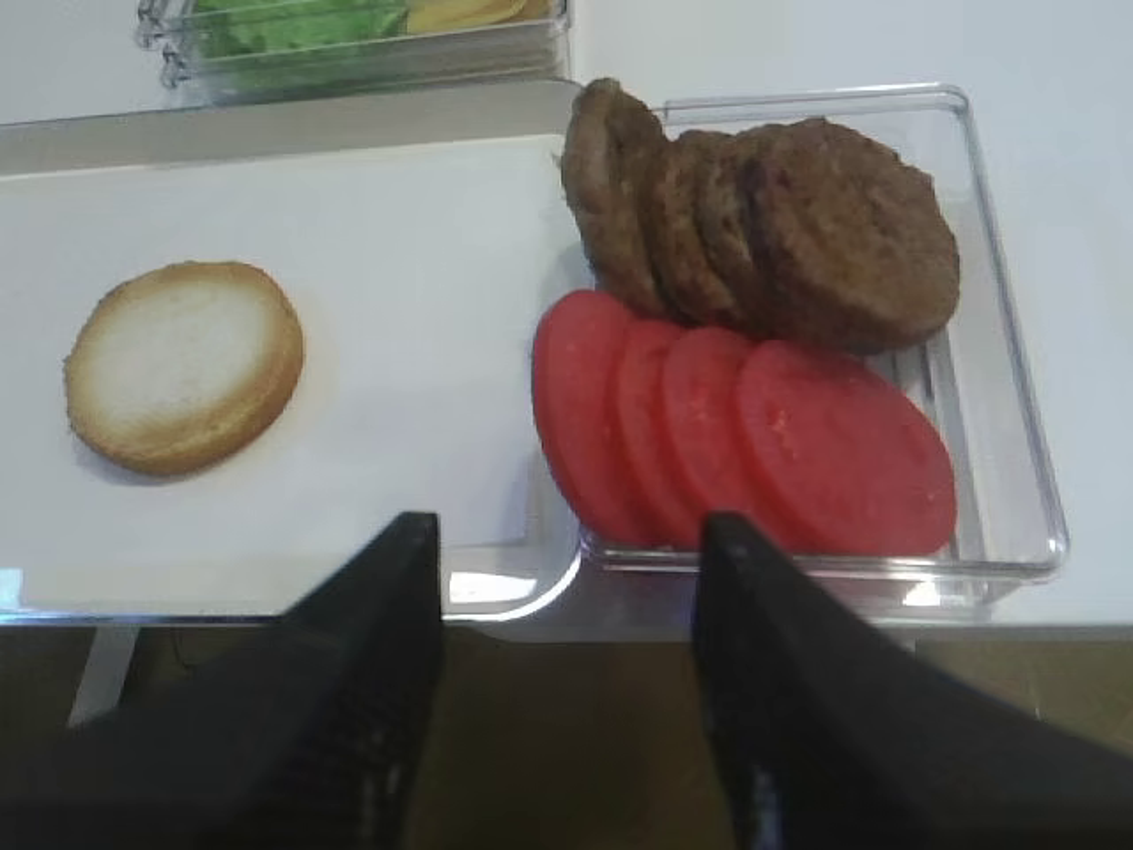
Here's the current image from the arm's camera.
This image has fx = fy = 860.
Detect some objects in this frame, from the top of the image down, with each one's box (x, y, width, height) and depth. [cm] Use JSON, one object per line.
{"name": "clear plastic tray", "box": [138, 0, 432, 103], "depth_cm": 39.8}
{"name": "brown burger patty", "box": [561, 80, 110, 237], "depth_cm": 29.7}
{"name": "clear plastic tray", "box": [584, 85, 483, 521], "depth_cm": 31.5}
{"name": "brown burger patty", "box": [740, 119, 220, 233], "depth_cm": 29.6}
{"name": "brown burger patty", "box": [696, 126, 85, 209], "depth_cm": 29.3}
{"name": "brown burger patty", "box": [639, 131, 108, 198], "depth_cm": 29.4}
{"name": "white cutting board", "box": [0, 136, 579, 480], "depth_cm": 37.7}
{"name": "red tomato slice", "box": [531, 290, 128, 255], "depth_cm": 26.3}
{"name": "red tomato slice", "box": [613, 321, 86, 228], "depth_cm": 27.2}
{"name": "red tomato slice", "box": [660, 328, 145, 221], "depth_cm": 27.9}
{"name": "red tomato slice", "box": [736, 342, 220, 214], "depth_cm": 27.7}

